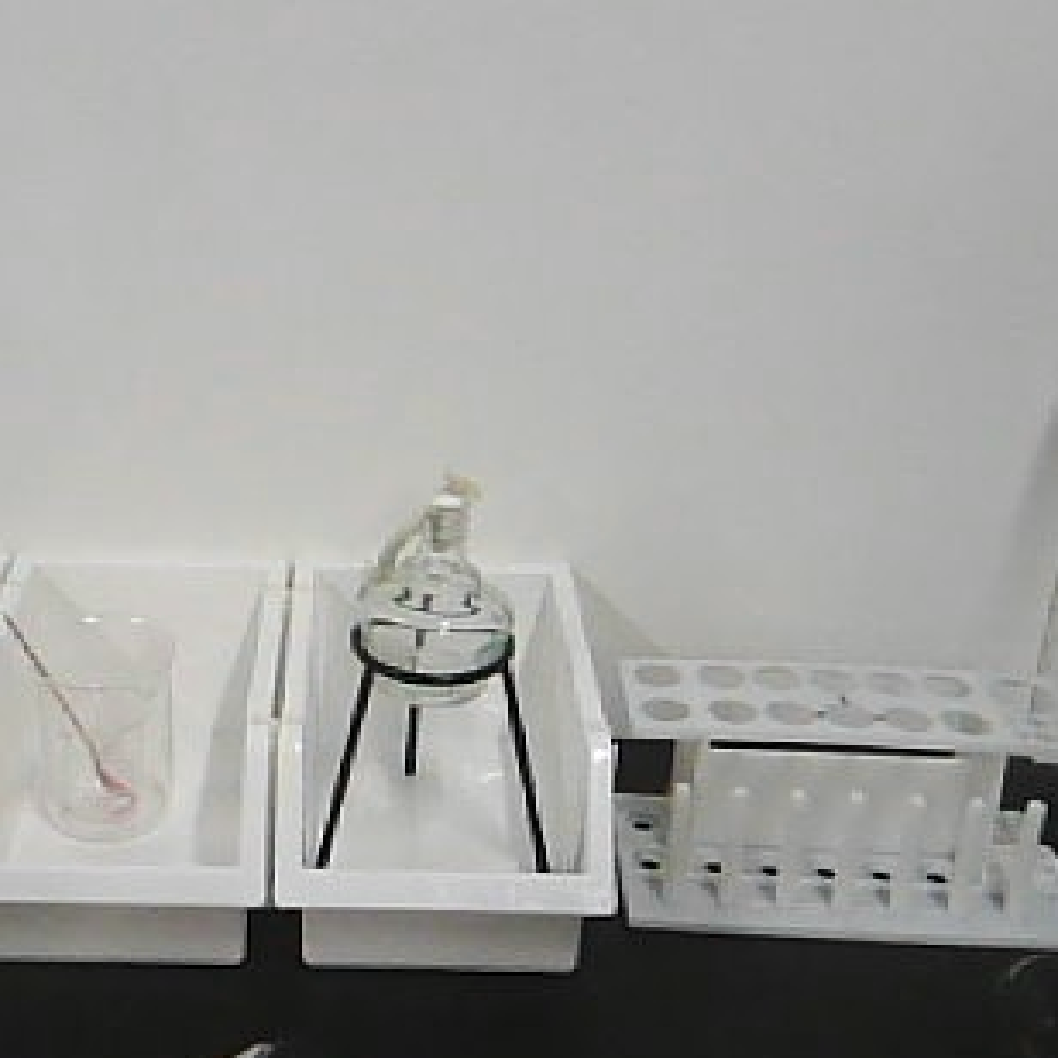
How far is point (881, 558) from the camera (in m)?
0.94
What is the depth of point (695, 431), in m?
0.91
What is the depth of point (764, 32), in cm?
82.7
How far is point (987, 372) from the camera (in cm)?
89.9
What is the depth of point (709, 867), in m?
0.85
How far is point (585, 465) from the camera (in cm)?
91.9
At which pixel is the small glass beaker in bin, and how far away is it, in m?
(111, 681), 0.963 m
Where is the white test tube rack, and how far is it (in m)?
(826, 798), 0.864 m
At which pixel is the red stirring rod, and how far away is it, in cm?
(118, 784), 92.1 cm
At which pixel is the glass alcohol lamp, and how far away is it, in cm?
(427, 637), 83.2 cm
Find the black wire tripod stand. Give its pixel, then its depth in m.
(503, 671), 0.959 m
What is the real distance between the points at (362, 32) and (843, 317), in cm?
29.0
